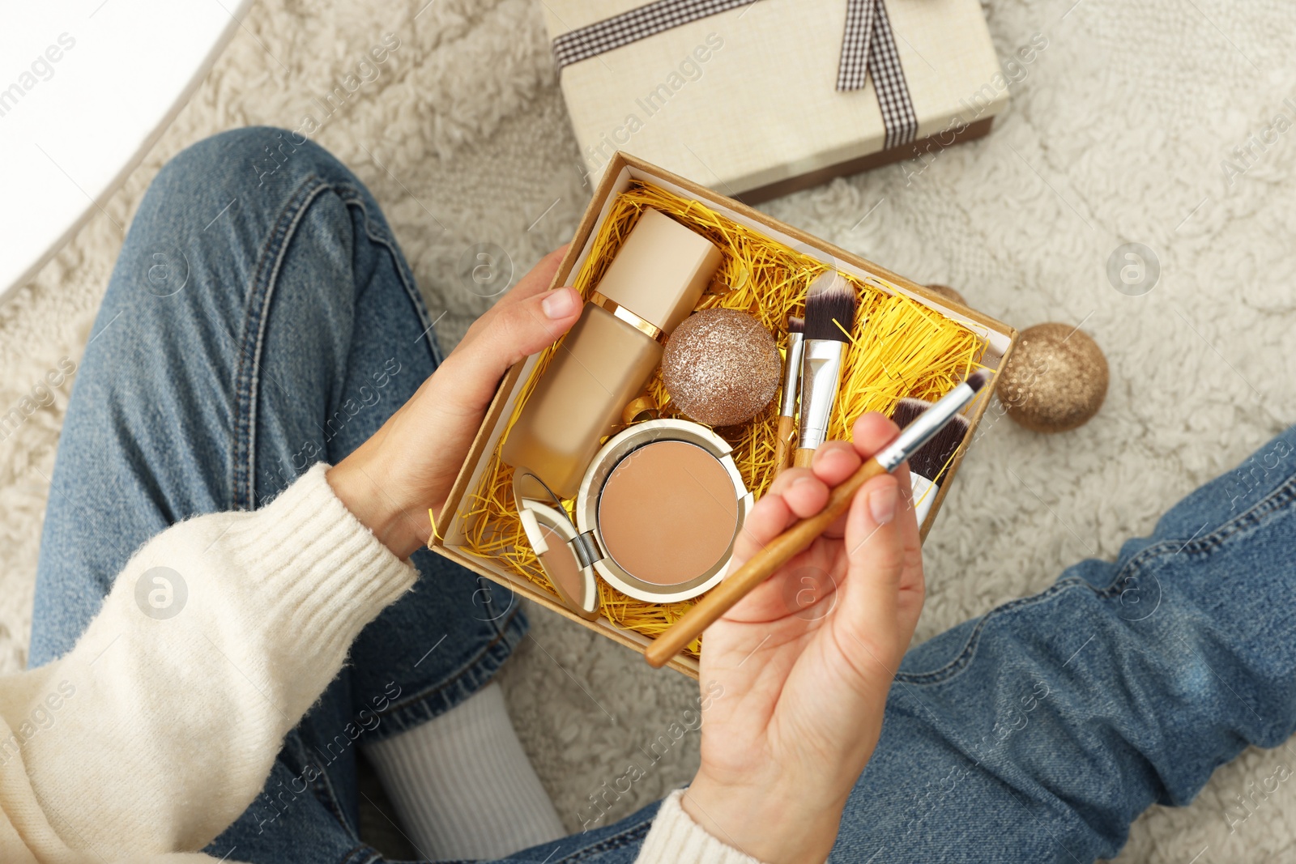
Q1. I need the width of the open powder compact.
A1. The width of the open powder compact is 0.078 metres.

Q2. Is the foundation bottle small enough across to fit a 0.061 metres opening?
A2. yes

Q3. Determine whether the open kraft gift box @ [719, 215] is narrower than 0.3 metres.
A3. yes

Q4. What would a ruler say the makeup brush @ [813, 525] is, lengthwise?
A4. End to end, the makeup brush @ [813, 525] spans about 0.161 metres.

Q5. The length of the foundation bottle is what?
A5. The maximum extent of the foundation bottle is roughly 0.128 metres.

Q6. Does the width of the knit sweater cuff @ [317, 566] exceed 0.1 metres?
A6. no

